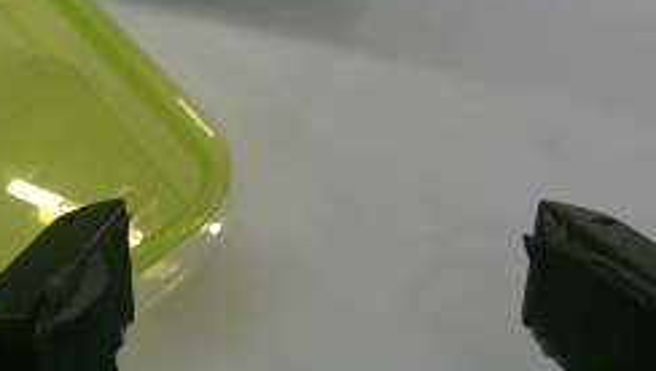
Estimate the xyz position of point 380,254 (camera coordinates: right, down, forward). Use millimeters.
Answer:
(17, 22, 192)

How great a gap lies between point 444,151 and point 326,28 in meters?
0.075

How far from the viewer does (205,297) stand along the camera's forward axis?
0.187 m

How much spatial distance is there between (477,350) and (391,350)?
2.5 centimetres

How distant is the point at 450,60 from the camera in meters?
0.232

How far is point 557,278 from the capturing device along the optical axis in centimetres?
9.3

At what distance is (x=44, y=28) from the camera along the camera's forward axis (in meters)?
0.242

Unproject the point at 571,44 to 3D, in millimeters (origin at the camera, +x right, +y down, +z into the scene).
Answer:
(92, -54, 232)

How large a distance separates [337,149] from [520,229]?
68 millimetres

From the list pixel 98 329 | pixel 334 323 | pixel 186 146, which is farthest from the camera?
pixel 186 146

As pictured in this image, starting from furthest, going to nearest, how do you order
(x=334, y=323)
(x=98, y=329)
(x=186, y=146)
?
(x=186, y=146)
(x=334, y=323)
(x=98, y=329)

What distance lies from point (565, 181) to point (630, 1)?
0.089m

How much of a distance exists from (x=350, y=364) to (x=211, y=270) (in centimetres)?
5.5

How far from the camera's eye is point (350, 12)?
247 millimetres

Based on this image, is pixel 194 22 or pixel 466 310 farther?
pixel 194 22

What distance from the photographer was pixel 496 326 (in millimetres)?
178

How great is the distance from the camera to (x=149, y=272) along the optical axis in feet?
0.630

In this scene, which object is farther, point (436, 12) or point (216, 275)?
point (436, 12)

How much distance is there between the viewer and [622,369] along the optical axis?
0.256ft

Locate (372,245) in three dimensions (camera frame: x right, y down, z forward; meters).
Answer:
(0.014, 0.020, 0.194)

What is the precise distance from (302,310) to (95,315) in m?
0.109

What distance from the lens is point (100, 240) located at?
0.085 m
